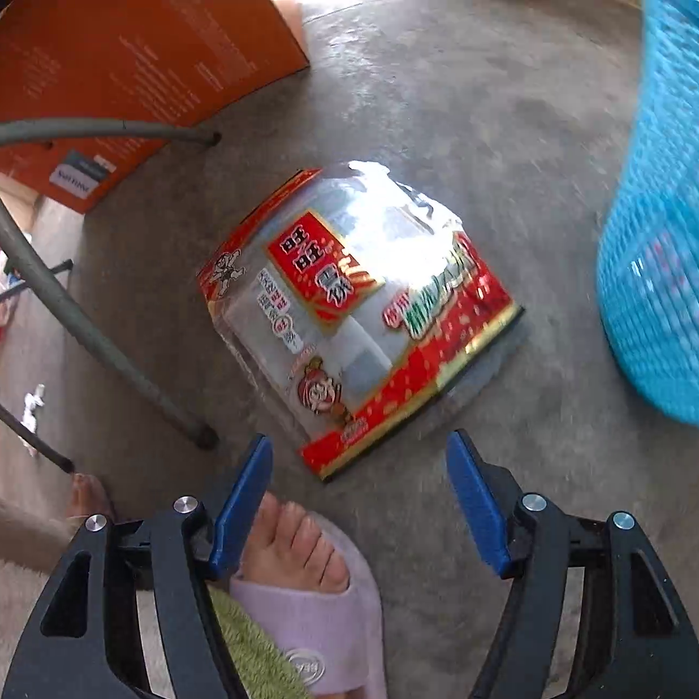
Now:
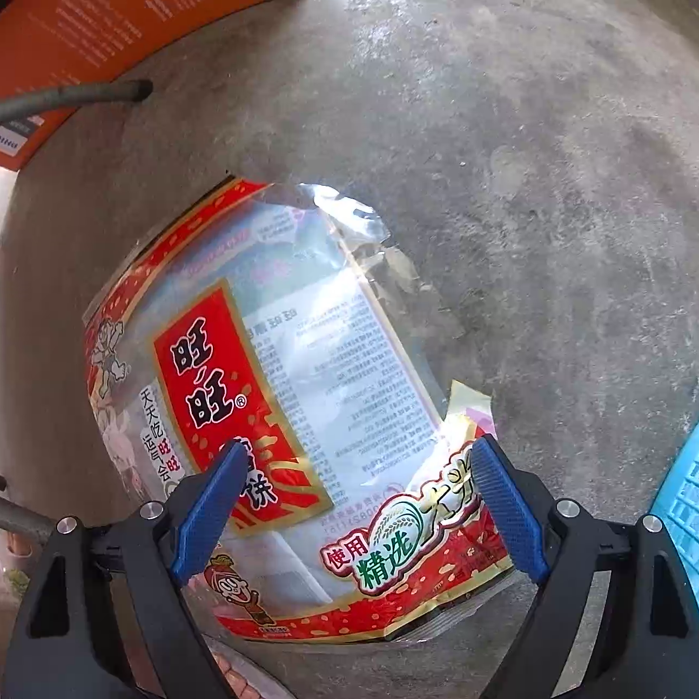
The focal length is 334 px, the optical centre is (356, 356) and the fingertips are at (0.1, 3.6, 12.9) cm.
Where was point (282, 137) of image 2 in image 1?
[322, 152]
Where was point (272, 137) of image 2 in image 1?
[317, 152]
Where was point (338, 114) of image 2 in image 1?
[351, 137]
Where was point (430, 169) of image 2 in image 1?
[403, 152]
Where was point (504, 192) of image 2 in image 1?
[443, 152]
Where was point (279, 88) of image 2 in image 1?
[313, 128]
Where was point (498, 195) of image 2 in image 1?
[441, 154]
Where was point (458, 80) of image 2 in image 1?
[411, 105]
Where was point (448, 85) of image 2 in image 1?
[406, 110]
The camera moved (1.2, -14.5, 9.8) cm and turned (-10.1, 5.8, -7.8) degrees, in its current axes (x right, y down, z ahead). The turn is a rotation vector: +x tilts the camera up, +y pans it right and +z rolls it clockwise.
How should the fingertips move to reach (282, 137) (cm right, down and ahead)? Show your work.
Match in image 1: (322, 152)
Lens distortion: too large to triangulate
Depth by eye: about 16.3 cm
Right of the camera: about -4.4 cm
Down from the camera: about -13.0 cm
From the fingertips = (right, down, depth) - fingertips = (-4.4, -13.0, 16.3) - (0.1, 3.6, 12.9) = (-4.5, -16.6, 3.4) cm
Would closing now pinch that exact spot? no
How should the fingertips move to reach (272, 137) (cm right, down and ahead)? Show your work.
Match in image 1: (317, 152)
Lens distortion: too large to triangulate
Depth by eye: about 16.4 cm
Right of the camera: about -5.1 cm
Down from the camera: about -13.2 cm
From the fingertips = (right, down, depth) - fingertips = (-5.1, -13.2, 16.4) - (0.1, 3.6, 12.9) = (-5.2, -16.8, 3.5) cm
Would closing now pinch that exact spot? no
